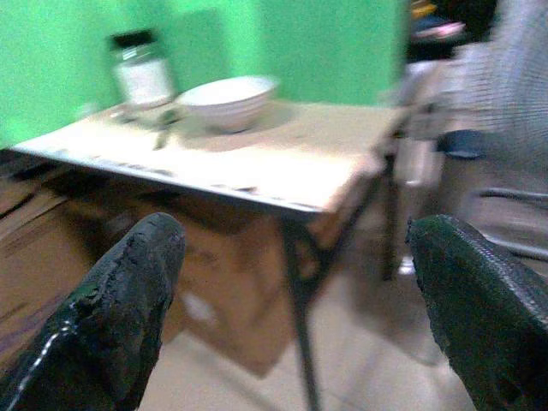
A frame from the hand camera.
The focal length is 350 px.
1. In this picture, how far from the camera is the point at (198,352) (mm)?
I'd estimate 956 mm.
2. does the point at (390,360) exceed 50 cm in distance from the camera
Yes.
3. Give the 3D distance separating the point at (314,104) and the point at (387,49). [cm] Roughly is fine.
Just about 15 cm.
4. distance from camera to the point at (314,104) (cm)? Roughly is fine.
Roughly 61 cm from the viewpoint.
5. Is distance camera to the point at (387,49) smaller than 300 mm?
No.
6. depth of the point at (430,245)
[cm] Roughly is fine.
That's 9 cm.
